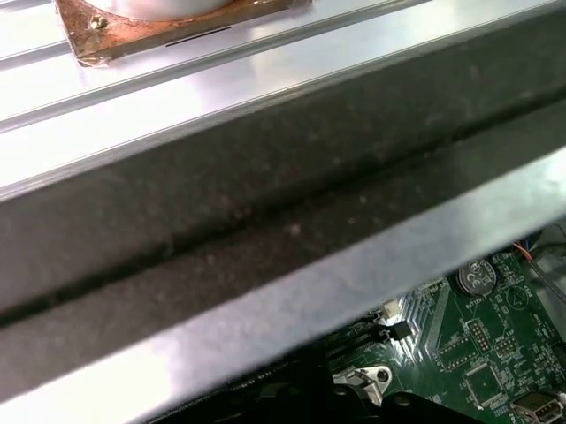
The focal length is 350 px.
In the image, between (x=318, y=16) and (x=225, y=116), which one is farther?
(x=318, y=16)

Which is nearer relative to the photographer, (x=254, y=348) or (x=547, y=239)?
(x=254, y=348)

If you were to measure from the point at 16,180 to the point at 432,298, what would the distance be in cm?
23.8

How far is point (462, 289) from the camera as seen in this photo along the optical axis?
0.580 feet

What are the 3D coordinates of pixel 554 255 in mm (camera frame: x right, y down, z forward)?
(161, 23, 204)

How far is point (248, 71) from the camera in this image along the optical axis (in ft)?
0.74

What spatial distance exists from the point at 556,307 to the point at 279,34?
23.1 centimetres

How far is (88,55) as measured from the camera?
21.0 cm

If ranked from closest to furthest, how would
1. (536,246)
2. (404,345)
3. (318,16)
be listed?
(404,345)
(536,246)
(318,16)

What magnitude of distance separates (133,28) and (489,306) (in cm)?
26.1

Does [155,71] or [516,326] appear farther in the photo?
[155,71]

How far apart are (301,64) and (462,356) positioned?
0.643ft

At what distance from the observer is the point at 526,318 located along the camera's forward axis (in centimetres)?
18.2

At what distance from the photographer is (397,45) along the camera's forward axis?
0.788 ft

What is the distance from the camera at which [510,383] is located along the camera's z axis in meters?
0.17

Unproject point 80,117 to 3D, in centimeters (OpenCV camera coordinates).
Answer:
(-12.1, -6.0, 20.9)

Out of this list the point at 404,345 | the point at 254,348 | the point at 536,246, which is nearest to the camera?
the point at 254,348

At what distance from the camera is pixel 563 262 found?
20.3 centimetres

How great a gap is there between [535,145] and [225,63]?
0.22 metres

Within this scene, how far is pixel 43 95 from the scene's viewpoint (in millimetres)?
210

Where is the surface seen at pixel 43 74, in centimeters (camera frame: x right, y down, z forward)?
(-14.6, -8.7, 21.3)

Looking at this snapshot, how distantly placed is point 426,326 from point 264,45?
19.6 centimetres

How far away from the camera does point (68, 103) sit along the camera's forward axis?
0.689 ft
